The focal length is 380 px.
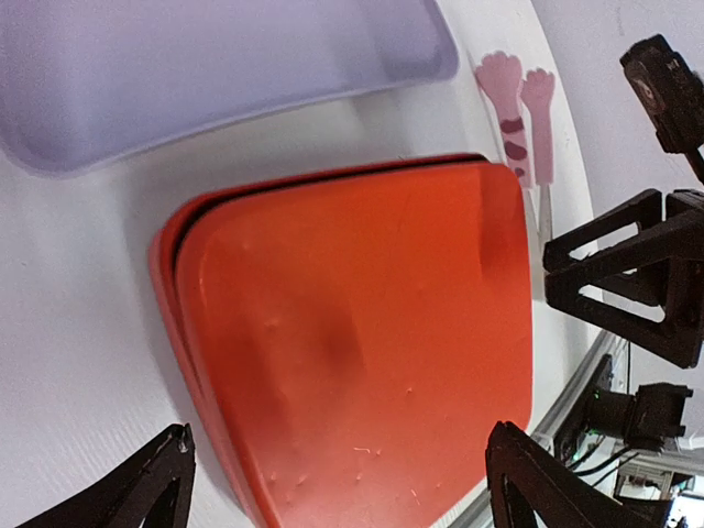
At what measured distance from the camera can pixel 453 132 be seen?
0.27m

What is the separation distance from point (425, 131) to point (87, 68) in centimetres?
21.5

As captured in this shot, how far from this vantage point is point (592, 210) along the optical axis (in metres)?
0.45

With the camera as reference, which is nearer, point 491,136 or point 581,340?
point 491,136

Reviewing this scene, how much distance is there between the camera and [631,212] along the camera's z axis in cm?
16.4

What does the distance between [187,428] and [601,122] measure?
580mm

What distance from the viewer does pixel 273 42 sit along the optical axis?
0.18 meters

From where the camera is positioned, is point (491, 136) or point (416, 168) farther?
point (491, 136)

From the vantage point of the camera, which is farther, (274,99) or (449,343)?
(274,99)

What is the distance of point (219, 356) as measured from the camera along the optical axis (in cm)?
10.6

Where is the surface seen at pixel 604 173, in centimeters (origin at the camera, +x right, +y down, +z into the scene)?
(38.5, -12.3, 44.6)

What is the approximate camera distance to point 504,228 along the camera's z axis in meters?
0.18

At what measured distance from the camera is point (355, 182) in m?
0.13

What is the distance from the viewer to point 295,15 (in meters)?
0.19

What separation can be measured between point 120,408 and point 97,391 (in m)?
0.01

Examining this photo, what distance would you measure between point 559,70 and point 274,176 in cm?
48.3

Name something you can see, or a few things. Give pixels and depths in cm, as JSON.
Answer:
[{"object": "shallow lavender tray", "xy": [221, 66], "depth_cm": 16.9}]

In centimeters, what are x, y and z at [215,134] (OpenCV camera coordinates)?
(-6.2, -6.0, 17.0)
